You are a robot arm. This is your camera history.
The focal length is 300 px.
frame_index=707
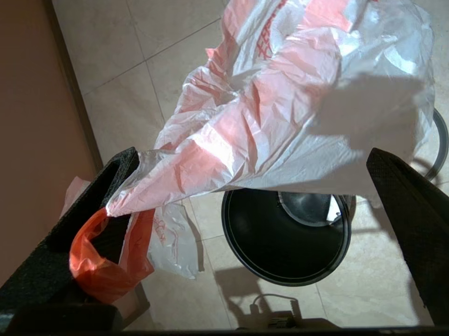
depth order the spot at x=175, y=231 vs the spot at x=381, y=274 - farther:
the spot at x=175, y=231
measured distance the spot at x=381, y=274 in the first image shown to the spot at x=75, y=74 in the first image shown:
120cm
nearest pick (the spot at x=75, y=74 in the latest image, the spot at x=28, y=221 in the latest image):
the spot at x=28, y=221 in the latest image
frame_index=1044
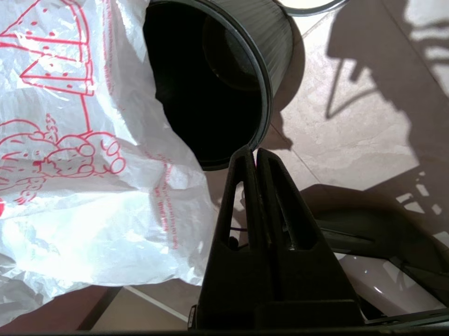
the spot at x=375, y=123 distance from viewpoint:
62cm
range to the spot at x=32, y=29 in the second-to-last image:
103cm
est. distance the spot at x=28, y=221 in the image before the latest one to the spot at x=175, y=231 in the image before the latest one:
40cm
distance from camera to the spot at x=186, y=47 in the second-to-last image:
92cm
